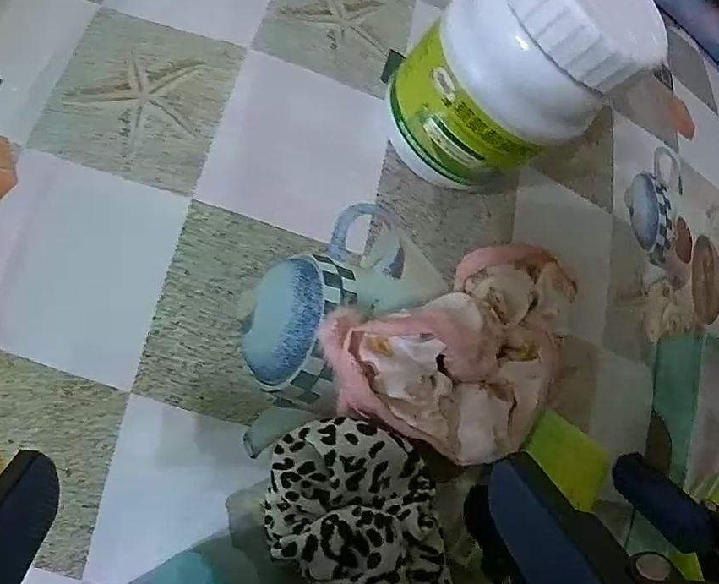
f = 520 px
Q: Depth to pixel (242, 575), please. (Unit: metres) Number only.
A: 0.150
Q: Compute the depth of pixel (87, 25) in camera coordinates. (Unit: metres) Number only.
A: 0.156
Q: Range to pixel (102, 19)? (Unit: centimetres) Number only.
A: 15.9
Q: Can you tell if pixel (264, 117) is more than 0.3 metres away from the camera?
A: no
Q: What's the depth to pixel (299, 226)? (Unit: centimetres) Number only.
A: 17.6
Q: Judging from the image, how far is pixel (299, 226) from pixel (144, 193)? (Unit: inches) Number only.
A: 2.1
